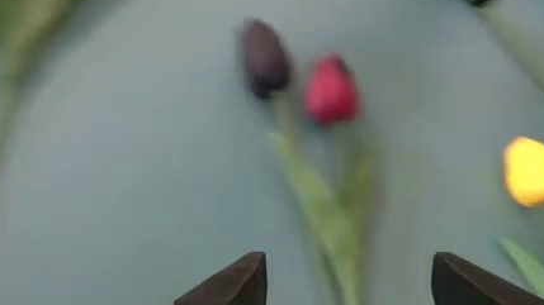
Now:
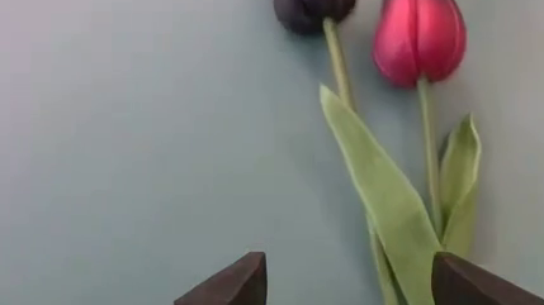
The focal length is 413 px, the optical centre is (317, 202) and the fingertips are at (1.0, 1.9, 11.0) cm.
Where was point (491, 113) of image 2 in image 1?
[386, 133]
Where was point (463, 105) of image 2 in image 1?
[367, 130]
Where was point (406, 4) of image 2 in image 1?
[321, 79]
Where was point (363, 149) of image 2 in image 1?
[299, 169]
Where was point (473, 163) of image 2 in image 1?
[369, 169]
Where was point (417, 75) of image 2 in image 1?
[330, 119]
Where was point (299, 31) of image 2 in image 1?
[259, 95]
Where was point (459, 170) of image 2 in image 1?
[361, 172]
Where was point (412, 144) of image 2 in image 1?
[332, 161]
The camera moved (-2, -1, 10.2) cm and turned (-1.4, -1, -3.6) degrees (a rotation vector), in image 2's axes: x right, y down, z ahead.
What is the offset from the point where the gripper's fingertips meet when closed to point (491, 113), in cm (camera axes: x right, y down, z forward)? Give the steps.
Same point in image 1: (386, 133)
Lens distortion: small
Corrected for the turn = (386, 133) rotated by (1.4, 1, 3.6) degrees = (398, 127)
Shift in x = 398 − 491 = -93 px
Pixels from centre = 398 − 317 = 81 px
Depth = (focal length × move right − pixels from centre × move ahead) ÷ shift = (413 × (-2) − 81 × 10.2) ÷ (-93) = (-826 − 826.2) ÷ (-93) = -1652.2 ÷ (-93) = 17.8 cm
Right of the camera = (x − centre x) × depth ÷ focal length = (491 − 317) × 17.8 ÷ 413 = 7.5 cm
Down from the camera = (y − centre y) × depth ÷ focal length = (113 − 202) × 17.8 ÷ 413 = -3.8 cm
From the fingertips = (right, down, depth) − fingertips = (7.5, -3.8, 17.8) − (1.0, 1.9, 11.0) = (6.5, -5.7, 6.8) cm
Between the fingers? no
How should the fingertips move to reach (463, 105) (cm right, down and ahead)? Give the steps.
Same point in image 1: (367, 130)
Lens distortion: small
Corrected for the turn = (367, 130) rotated by (1.4, 1, 3.6) degrees = (379, 123)
Shift in x = 379 − 463 = -84 px
Pixels from centre = 379 − 317 = 62 px
Depth = (focal length × move right − pixels from centre × move ahead) ÷ shift = (413 × (-2) − 62 × 10.2) ÷ (-84) = (-826 − 632.4) ÷ (-84) = -1458.4 ÷ (-84) = 17.4 cm
Right of the camera = (x − centre x) × depth ÷ focal length = (463 − 317) × 17.4 ÷ 413 = 6.2 cm
Down from the camera = (y − centre y) × depth ÷ focal length = (105 − 202) × 17.4 ÷ 413 = -4.1 cm
From the fingertips = (right, down, depth) − fingertips = (6.2, -4.1, 17.4) − (1.0, 1.9, 11.0) = (5.2, -6.0, 6.4) cm
Between the fingers? no
